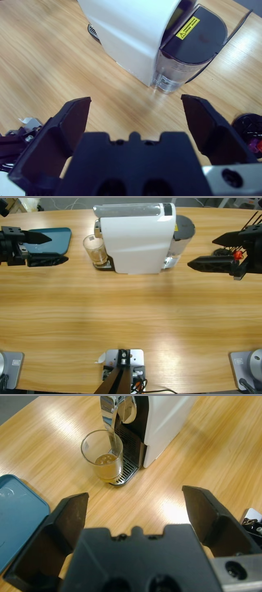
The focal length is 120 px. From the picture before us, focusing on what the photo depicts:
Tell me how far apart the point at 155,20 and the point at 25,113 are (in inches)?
16.29

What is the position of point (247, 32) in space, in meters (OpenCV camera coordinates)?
(0.346, -0.218, 0.357)

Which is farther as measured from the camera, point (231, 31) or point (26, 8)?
point (26, 8)

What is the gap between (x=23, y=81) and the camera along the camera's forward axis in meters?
0.368

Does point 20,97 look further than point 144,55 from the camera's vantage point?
Yes

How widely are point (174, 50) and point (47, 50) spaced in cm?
40.8

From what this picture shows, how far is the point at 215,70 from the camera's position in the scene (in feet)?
1.117

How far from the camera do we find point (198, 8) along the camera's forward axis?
0.616 ft

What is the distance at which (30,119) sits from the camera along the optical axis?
0.337 metres

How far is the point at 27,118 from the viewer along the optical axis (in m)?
0.339

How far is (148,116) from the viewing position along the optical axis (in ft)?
1.066

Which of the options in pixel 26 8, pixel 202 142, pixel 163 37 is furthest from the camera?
pixel 26 8

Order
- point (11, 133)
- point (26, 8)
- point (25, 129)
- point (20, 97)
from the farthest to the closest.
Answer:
point (26, 8), point (20, 97), point (25, 129), point (11, 133)

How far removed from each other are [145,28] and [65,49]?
326mm

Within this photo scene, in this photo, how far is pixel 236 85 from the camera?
0.328 m

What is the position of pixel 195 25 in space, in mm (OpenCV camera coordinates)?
(92, -119, 182)

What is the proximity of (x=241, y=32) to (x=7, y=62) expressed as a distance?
752 mm

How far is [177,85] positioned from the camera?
0.270m

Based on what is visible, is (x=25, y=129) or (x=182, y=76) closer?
(x=182, y=76)

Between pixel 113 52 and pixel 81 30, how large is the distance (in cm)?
18.0

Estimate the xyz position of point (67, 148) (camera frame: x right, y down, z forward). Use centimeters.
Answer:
(-4.8, 3.2, 8.6)

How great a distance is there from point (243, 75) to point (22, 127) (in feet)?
2.046

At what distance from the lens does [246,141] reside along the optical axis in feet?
0.916
